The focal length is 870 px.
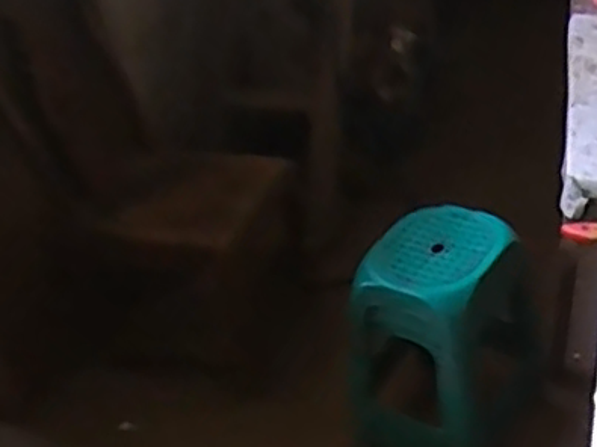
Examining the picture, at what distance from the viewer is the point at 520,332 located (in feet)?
6.332

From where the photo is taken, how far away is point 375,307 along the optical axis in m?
1.786

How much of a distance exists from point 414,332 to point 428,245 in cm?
18.3

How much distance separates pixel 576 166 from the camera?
6.054 ft

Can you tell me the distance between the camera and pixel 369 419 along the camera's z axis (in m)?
1.994

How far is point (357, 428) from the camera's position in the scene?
6.555ft

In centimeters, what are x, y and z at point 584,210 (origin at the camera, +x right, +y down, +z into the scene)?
(60.3, -2.7, 179.8)

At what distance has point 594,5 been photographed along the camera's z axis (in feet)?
8.236

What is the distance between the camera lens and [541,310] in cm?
193.2

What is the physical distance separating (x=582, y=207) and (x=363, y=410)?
26.64 inches

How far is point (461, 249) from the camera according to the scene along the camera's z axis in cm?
176.6

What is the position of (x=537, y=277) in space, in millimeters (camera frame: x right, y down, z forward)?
(553, 124, 1978)

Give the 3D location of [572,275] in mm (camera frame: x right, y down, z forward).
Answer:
(622, 118, 1935)

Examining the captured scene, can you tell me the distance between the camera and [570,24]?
8.217 ft
